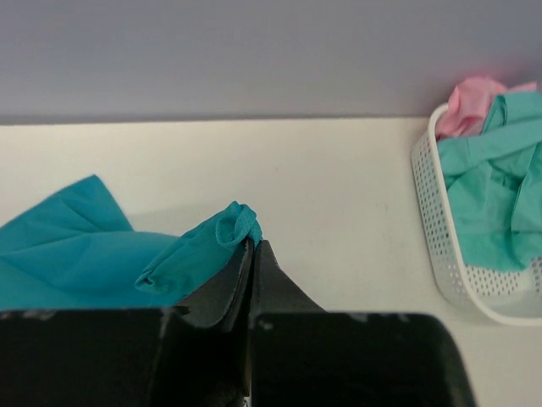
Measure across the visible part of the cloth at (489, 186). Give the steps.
Physical span ≈ 26.2 cm
Edges: (489, 111), (489, 268)
Span in pixels = 268 - 111 = 157 px
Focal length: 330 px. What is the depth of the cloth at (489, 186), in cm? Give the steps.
Distance from the camera = focal length × physical span / span in pixels = 330 × 26.2 / 157 = 55.1 cm
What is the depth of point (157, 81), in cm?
43.0
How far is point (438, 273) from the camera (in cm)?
52.2
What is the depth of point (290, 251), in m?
0.496
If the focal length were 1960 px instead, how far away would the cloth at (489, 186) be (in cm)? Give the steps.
Distance from the camera = focal length × physical span / span in pixels = 1960 × 26.2 / 157 = 327.1 cm
